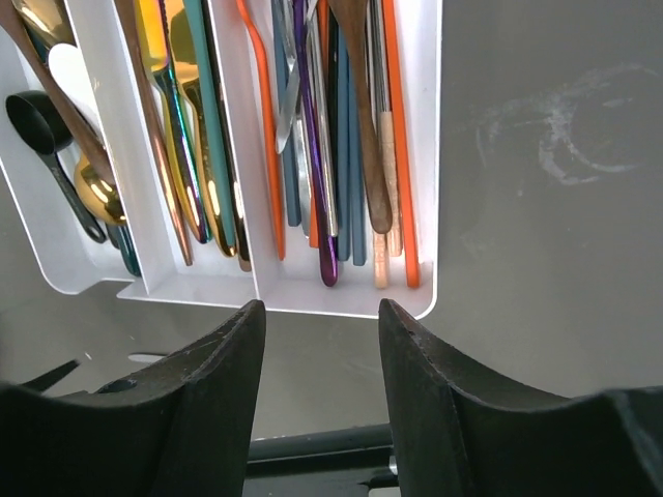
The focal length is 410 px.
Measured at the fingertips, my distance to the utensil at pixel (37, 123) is 22.1 cm.
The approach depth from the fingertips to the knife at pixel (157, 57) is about 15.1 cm.
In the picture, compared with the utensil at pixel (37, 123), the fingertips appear lower.
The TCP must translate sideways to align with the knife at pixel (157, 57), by 9.4 cm to the left.
